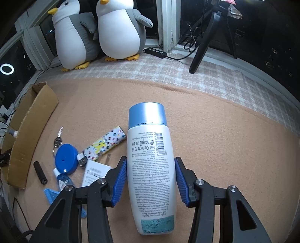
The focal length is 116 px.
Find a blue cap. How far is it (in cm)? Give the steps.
Location: (147, 114)
Edge pixels: (129, 116), (165, 112)
Size in pixels = sqrt((165 - 129)^2 + (116 - 112)^2) = 36 px
Physical size ≈ 3.8 cm
Distance from the camera = focal length * physical size / size in pixels = 116 * 3.8 / 36 = 12.2 cm
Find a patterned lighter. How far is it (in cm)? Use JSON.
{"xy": [105, 142], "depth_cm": 15.0}
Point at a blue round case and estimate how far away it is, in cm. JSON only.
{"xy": [66, 159], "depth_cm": 13.9}
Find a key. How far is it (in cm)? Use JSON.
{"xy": [58, 140], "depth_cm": 16.7}
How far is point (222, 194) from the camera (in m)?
0.06
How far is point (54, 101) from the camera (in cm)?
19.9
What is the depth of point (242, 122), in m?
0.16
